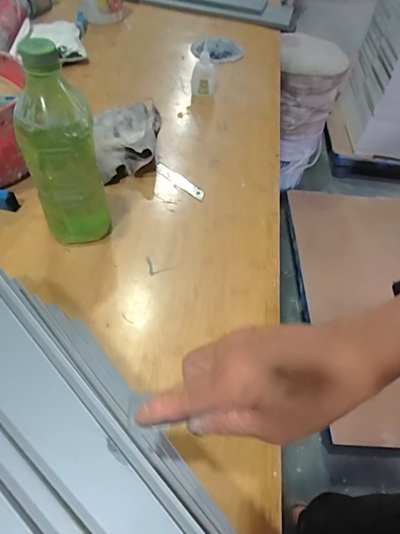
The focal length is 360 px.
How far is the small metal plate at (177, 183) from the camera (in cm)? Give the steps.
Edges: (156, 165), (203, 198)
Physical size ~ 8.4 cm
Apparent size = sqrt((203 - 156)**2 + (198 - 165)**2) = 57 px
Depth = focal length * physical size / apparent size = 360 * 8.4 / 57 = 53.1 cm
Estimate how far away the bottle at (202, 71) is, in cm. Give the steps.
Edges: (205, 40), (205, 95)
Physical size ~ 9.9 cm
Apparent size = 95 - 40 = 55 px
Depth = focal length * physical size / apparent size = 360 * 9.9 / 55 = 64.8 cm
